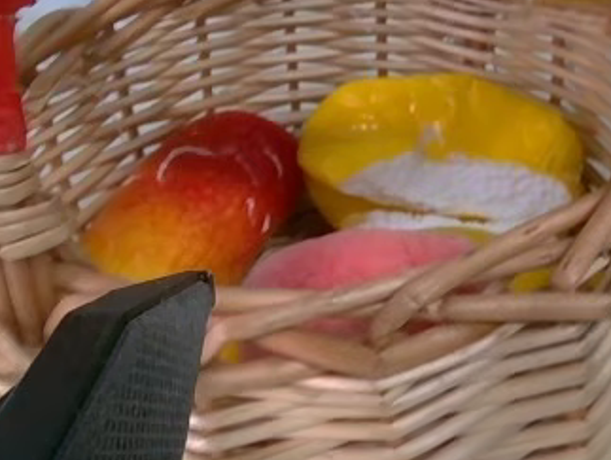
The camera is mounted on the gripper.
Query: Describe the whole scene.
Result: A light brown wicker basket holds a shiny red-and-yellow mango, a fuzzy pink fruit and a glossy yellow object with a rough white patch. A black gripper finger reaches in from the lower left, and part of something red shows at the upper left edge.
Query: I want to know how far the pink peach at (356, 260) is from the red-and-yellow mango at (192, 195). Answer in a sentence.
Result: Between the pink peach at (356, 260) and the red-and-yellow mango at (192, 195), the distance is 7.1 centimetres.
Query: Check whether the red-and-yellow mango at (192, 195) lies at a greater depth than pixel (21, 436).
Result: Yep.
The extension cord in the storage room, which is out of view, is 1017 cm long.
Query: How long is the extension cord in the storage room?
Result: 1017 cm
Query: Estimate the distance between the camera and the pink peach at (356, 260). Answer in a sentence.
Result: The camera sees the pink peach at (356, 260) at a depth of 19.5 centimetres.
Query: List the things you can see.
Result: Wicker basket, mango, pink fruit, yellow-and-white object, gripper finger, part of a red object
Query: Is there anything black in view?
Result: Yes, there is.
